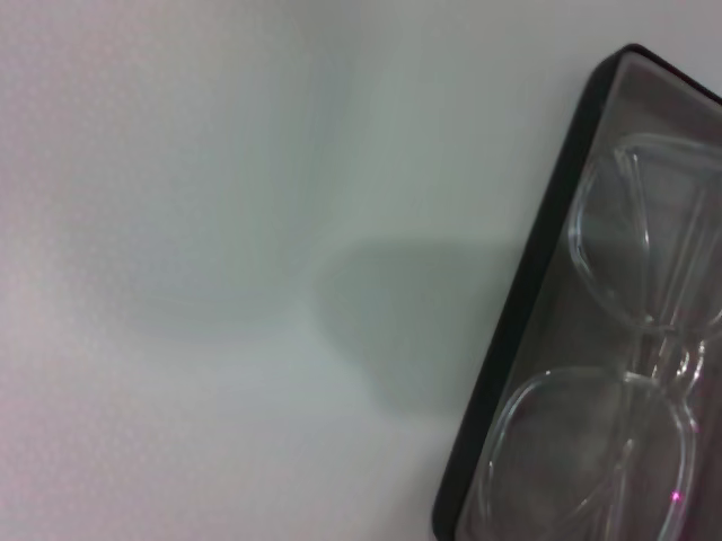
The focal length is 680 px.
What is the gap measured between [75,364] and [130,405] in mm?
17

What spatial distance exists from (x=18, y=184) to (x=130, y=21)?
0.05m

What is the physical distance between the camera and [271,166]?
18.5cm

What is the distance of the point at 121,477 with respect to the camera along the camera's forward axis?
17.1cm

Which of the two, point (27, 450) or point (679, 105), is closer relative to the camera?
point (27, 450)

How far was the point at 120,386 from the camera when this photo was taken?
171 mm

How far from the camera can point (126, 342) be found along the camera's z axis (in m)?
0.17

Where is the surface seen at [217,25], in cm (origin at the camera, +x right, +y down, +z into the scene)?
(-4.0, -6.6, 18.3)

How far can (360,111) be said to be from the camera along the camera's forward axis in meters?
0.19

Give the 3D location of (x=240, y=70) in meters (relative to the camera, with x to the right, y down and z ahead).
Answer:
(-0.034, -0.054, 0.184)

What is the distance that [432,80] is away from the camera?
0.662 ft

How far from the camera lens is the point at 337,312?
18.9 cm

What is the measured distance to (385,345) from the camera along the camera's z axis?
0.633ft

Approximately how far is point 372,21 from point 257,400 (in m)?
0.11

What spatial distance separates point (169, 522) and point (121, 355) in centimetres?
4.4

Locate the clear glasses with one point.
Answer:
(619, 443)
